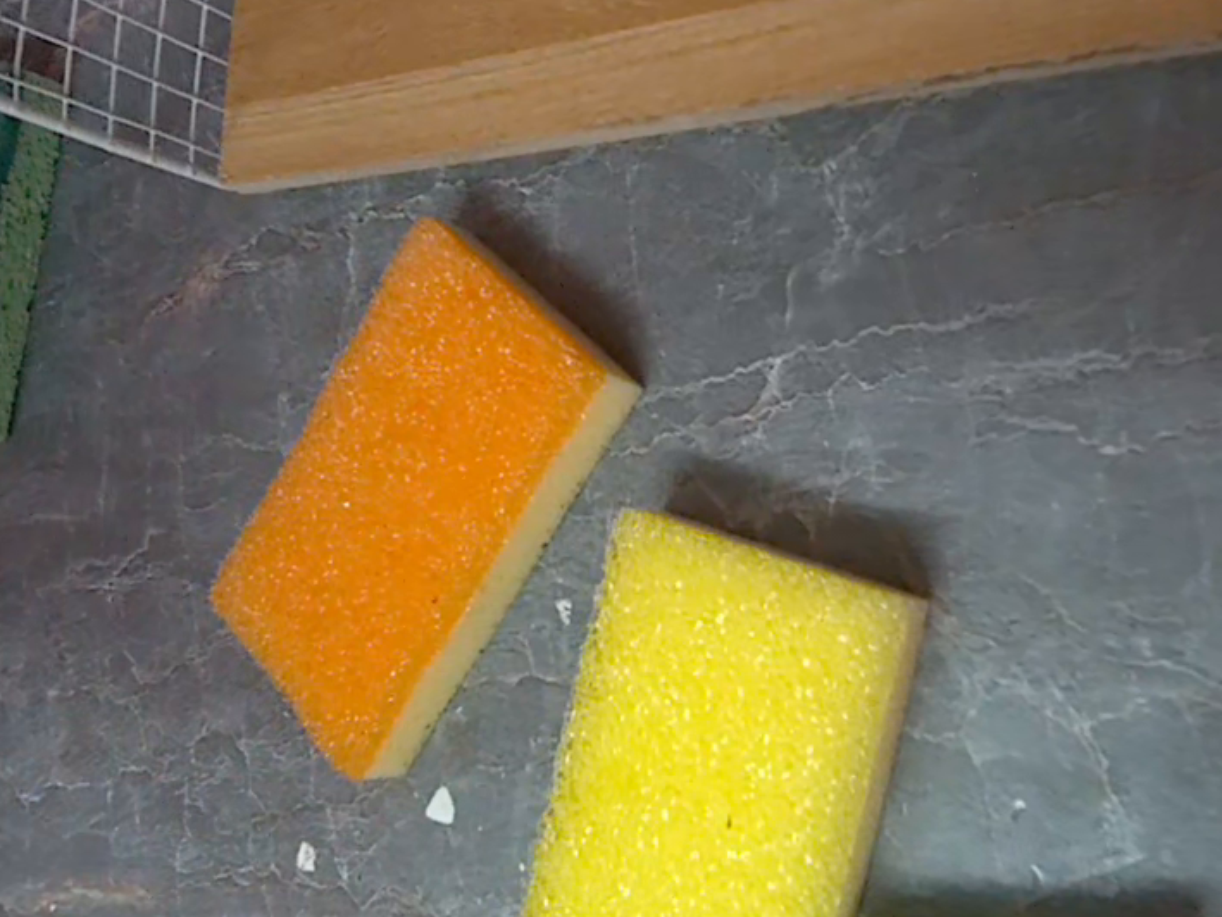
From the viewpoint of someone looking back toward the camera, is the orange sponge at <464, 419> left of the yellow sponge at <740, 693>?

No.

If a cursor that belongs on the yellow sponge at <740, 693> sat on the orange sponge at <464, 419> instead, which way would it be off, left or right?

Left.

